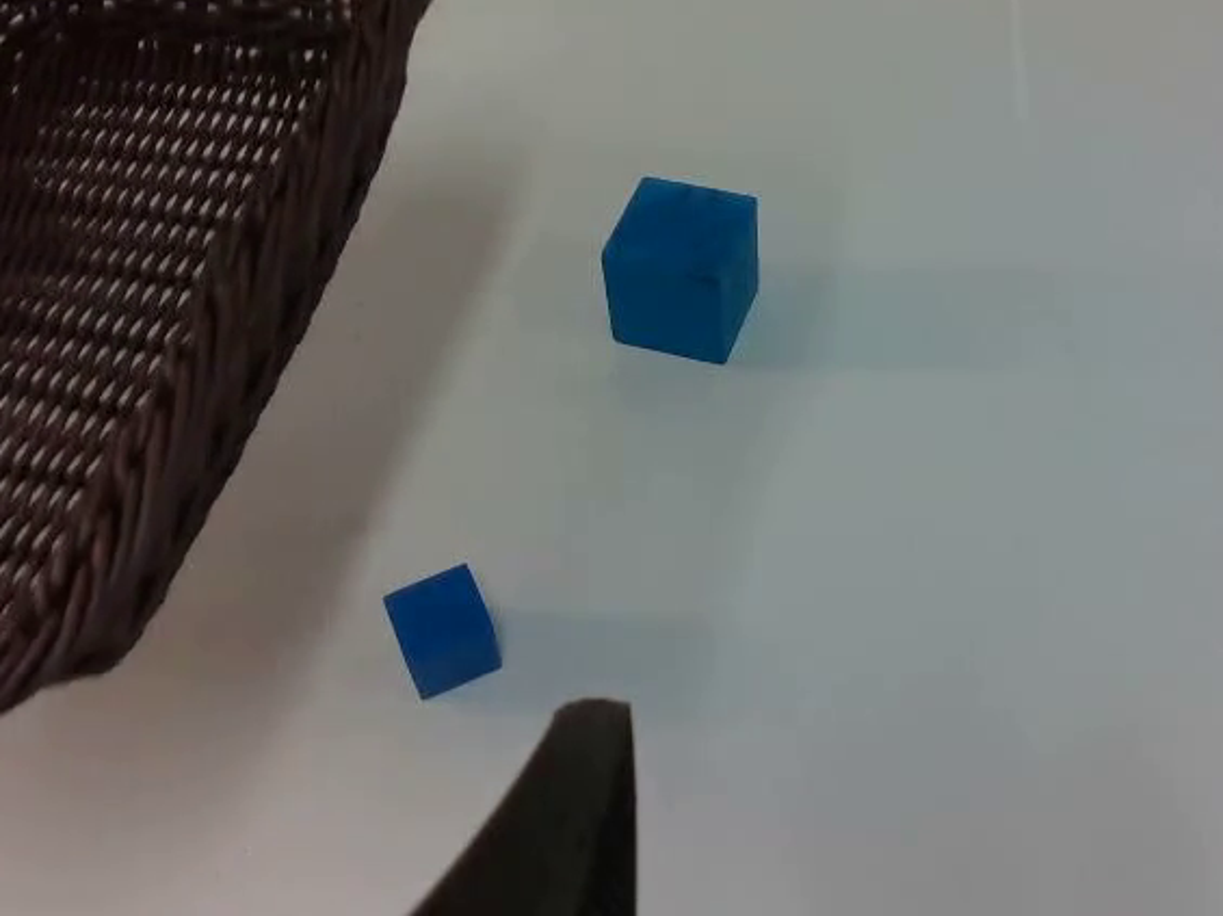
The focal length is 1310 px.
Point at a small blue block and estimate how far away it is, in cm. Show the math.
Position in the image: (680, 256)
Endpoints: (664, 351), (696, 187)
Size in the image = sqrt((696 - 664)^2 + (351 - 187)^2) = 167 px
Real size: about 6.6 cm
Depth = focal length * real size / size in the image = 1310 * 6.6 / 167 = 51.8 cm
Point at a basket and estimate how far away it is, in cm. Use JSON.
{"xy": [208, 29], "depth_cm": 49.9}
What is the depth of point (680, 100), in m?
0.649
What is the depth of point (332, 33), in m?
0.480
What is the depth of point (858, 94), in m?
0.645
